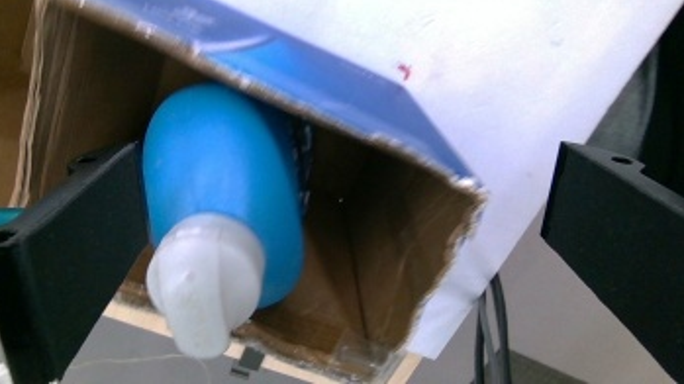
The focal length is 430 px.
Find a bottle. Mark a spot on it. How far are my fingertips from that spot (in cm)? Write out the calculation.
Where the fingertips would meet: at (344, 177), depth ≈ 11.4 cm
Bottle: at (218, 179), depth ≈ 13.1 cm
Ahead = object depth - fingertip depth = 13.1 - 11.4 = 1.7 cm
Right of the fingertips ≈ -3.7 cm
Down from the fingertips ≈ 0.2 cm
Total distance = sqrt(ahead^2 + right^2 + down^2) = sqrt(1.7^2 + (-3.7)^2 + 0.2^2) = 4.1 cm
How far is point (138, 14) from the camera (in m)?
0.131
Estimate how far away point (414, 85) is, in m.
0.295
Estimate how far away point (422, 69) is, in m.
0.291
